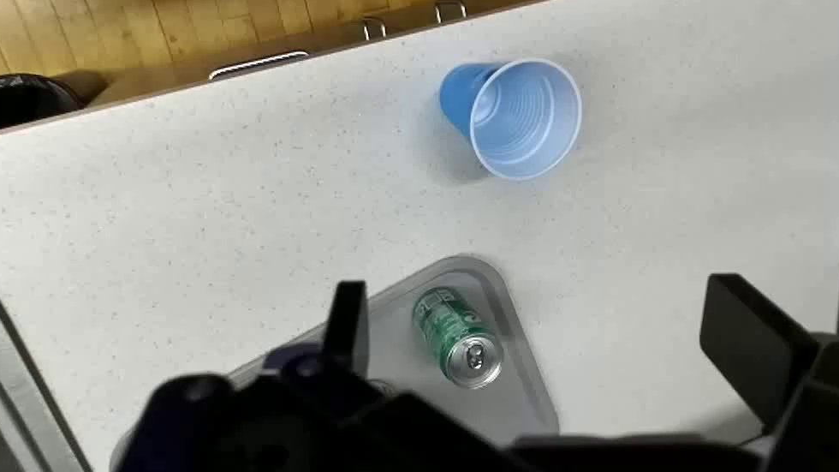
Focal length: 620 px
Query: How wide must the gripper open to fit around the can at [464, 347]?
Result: The can at [464, 347]: about 0.053 m.
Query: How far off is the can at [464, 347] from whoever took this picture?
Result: That's 0.532 m.
